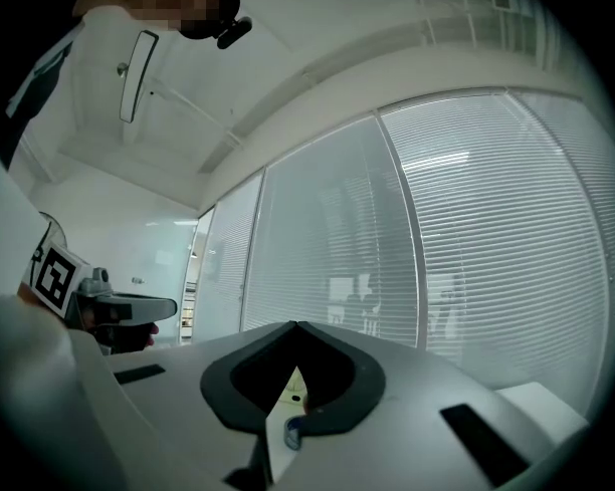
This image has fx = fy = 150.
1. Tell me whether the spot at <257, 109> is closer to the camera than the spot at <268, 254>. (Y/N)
N.
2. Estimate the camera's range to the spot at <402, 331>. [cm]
Estimated at 47.5 cm.
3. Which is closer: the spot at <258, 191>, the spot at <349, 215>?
The closer one is the spot at <349, 215>.
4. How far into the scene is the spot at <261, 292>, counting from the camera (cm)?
Maybe 91.1 cm.
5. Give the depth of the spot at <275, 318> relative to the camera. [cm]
Looks like 80.3 cm.
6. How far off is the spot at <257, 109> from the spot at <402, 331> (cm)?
Roughly 236.7 cm in a straight line.
